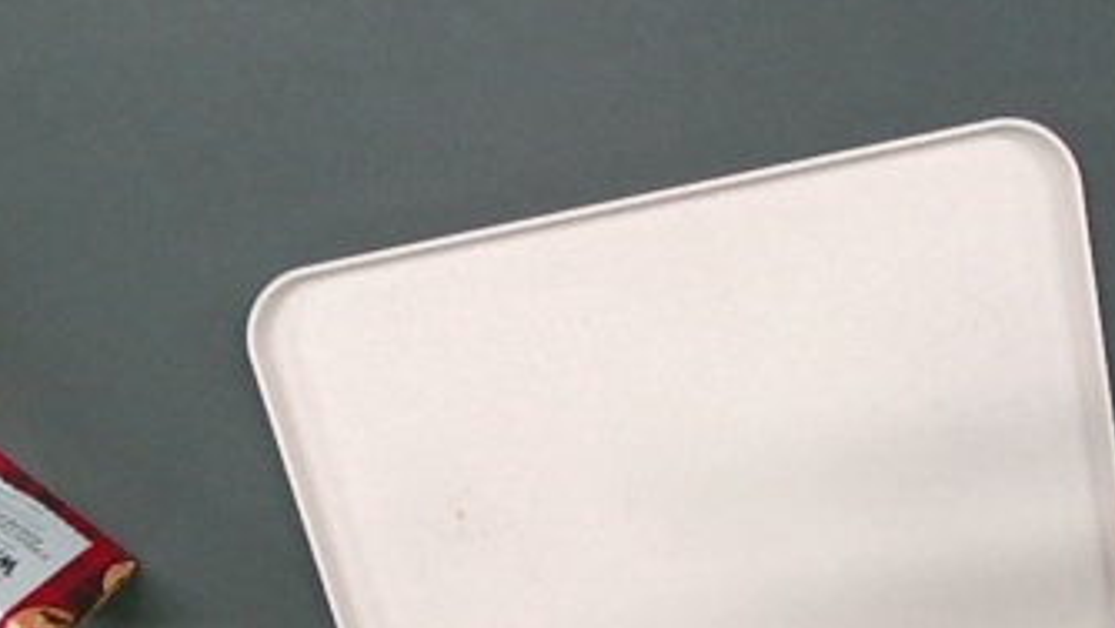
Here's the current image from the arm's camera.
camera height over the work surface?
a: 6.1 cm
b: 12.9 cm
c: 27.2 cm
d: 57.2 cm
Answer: d: 57.2 cm
